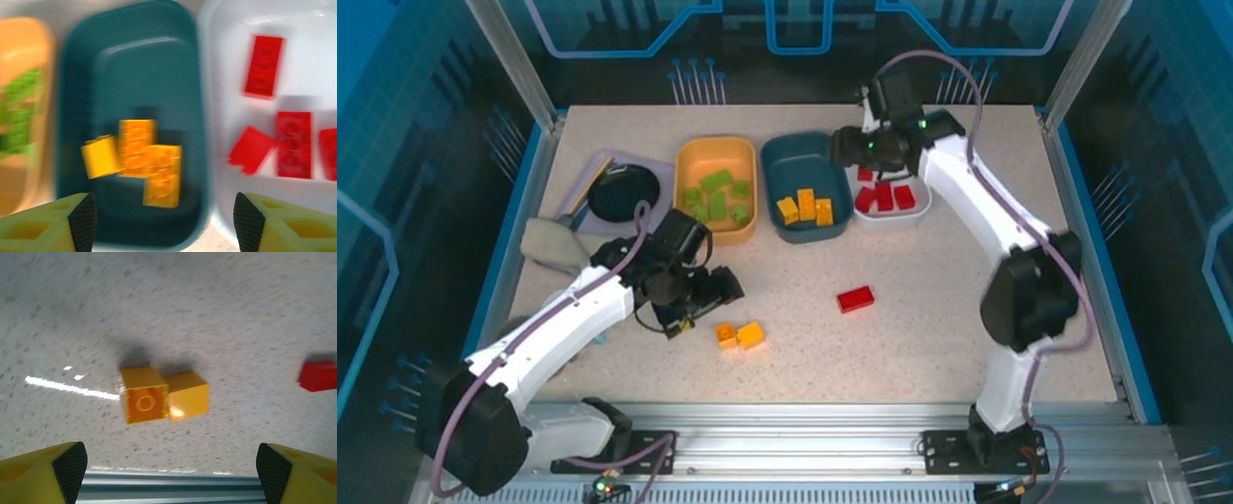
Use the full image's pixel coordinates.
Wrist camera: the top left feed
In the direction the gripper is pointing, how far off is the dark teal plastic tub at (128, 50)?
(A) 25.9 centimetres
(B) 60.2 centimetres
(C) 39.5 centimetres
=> (A) 25.9 centimetres
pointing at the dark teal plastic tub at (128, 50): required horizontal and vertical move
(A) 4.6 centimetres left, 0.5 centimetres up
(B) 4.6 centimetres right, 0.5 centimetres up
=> (A) 4.6 centimetres left, 0.5 centimetres up
